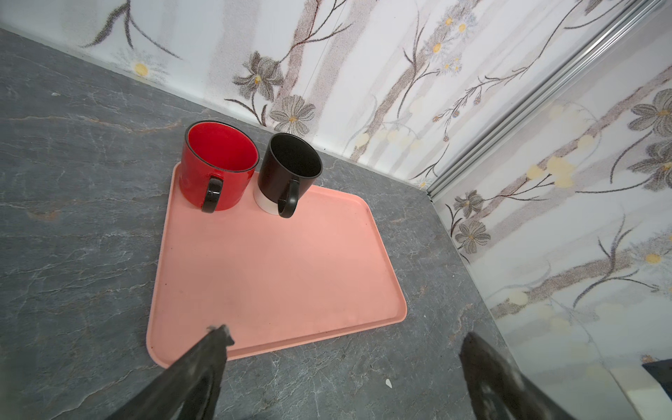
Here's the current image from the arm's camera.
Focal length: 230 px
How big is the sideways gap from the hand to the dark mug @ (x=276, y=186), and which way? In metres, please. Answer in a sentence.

The lateral shift required before the jaws line up with the dark mug @ (x=276, y=186) is 0.095 m to the left.

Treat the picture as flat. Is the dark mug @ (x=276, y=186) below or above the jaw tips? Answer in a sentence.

In the picture, the dark mug @ (x=276, y=186) is above the jaw tips.

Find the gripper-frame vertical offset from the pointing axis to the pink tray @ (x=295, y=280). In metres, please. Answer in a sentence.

For the arm to point straight at the pink tray @ (x=295, y=280), its up/down shift in the end effector's frame is 0.160 m down.

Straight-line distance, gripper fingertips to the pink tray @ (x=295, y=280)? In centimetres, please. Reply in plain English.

Straight-line range from the fingertips to the pink tray @ (x=295, y=280): 27.0 cm.

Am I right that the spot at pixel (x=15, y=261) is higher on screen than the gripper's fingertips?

Yes.

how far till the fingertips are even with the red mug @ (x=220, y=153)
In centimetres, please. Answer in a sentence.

Along where the gripper points, the separation between its tips and the red mug @ (x=220, y=153) is 28.8 cm.

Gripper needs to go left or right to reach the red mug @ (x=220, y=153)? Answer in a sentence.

With respect to the fingers, the red mug @ (x=220, y=153) is located on the left.

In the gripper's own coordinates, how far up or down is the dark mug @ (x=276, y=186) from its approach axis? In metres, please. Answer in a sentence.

The TCP, moving up or down in the gripper's own frame to center on the dark mug @ (x=276, y=186), needs to go 0.041 m down.

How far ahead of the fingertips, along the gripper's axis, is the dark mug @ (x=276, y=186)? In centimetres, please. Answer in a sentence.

The forward offset of the dark mug @ (x=276, y=186) from the gripper's fingertips along the gripper's pointing direction is 26.3 cm.

